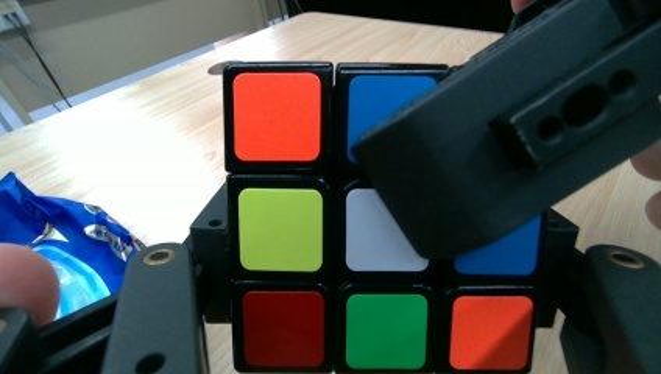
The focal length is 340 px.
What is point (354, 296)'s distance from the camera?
0.227 ft

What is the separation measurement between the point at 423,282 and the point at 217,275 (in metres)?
0.045

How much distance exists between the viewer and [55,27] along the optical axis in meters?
1.200

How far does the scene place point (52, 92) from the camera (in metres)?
1.253

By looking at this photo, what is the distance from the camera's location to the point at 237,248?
0.070 metres

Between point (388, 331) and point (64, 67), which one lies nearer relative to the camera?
point (388, 331)

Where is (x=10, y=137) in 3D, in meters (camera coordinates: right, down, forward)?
(-0.346, -0.053, 0.363)

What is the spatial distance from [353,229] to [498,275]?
3.1 centimetres

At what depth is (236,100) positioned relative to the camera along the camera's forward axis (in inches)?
2.55

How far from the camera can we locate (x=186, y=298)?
0.060 m

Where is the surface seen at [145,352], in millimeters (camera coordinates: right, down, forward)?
(-27, 24, 48)

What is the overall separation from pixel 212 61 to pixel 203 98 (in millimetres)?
124

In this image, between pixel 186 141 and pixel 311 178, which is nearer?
pixel 311 178

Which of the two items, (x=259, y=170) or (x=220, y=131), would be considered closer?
(x=259, y=170)

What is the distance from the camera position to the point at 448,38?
1.473ft

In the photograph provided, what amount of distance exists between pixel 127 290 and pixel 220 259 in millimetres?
19

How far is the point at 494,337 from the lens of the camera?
6.9 centimetres

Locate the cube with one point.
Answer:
[282, 229]
